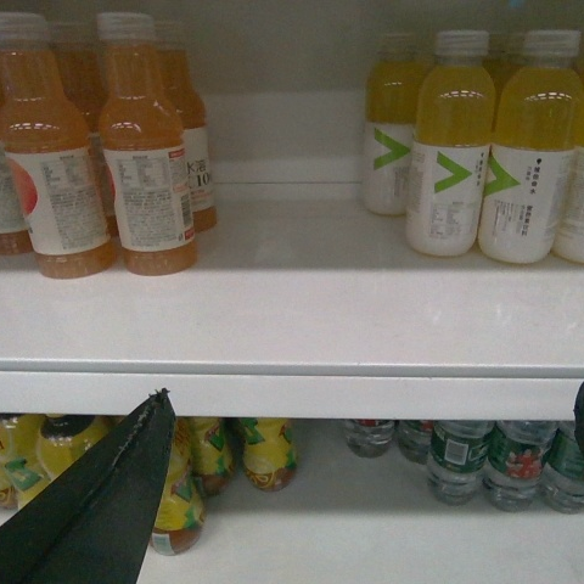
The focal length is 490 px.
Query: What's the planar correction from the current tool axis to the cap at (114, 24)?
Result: 0.155 metres left, 0.066 metres up.
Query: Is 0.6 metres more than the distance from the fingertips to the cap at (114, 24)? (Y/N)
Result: Y.
